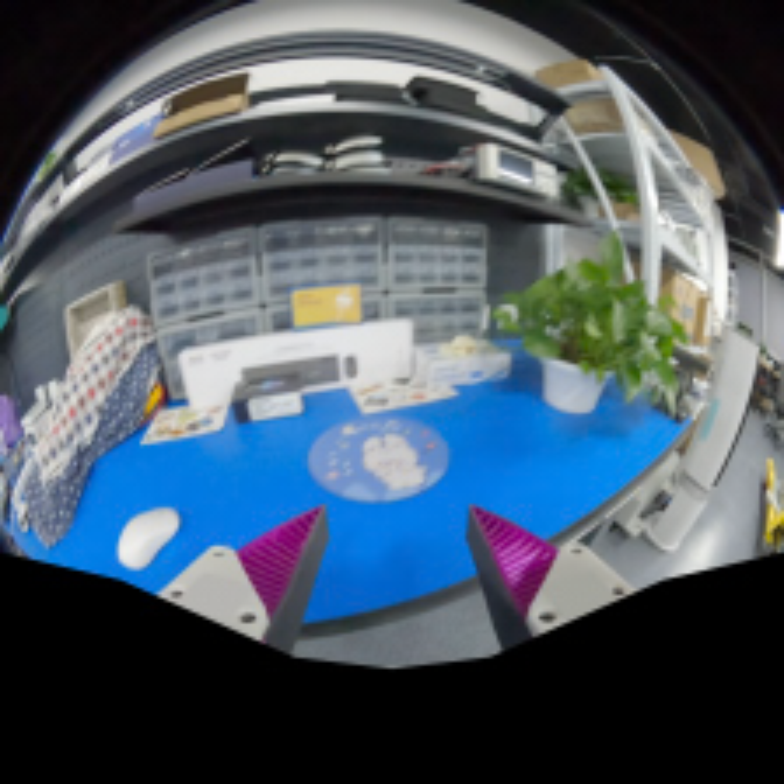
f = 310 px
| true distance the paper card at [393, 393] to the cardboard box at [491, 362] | 243 millimeters. |
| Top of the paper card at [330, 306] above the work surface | 219 millimeters. |
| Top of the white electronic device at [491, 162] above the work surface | 533 millimeters. |
